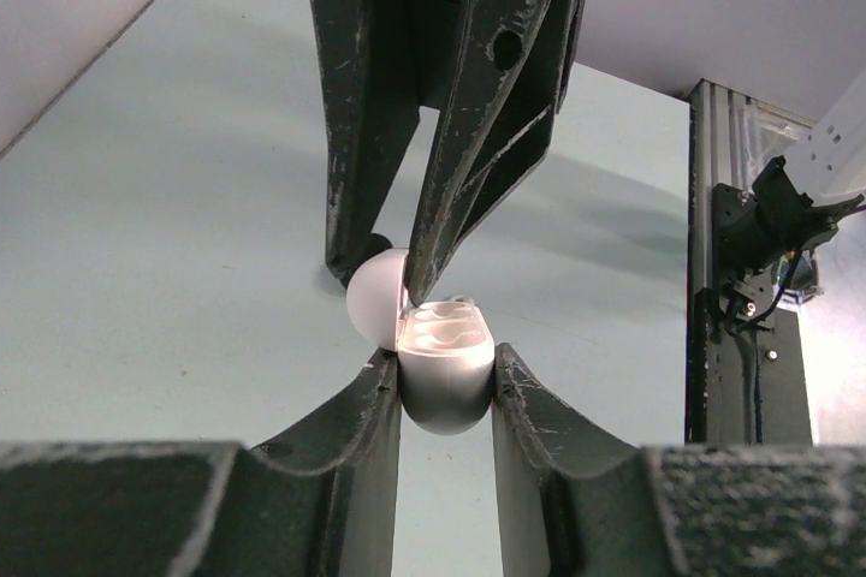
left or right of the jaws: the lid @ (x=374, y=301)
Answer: left
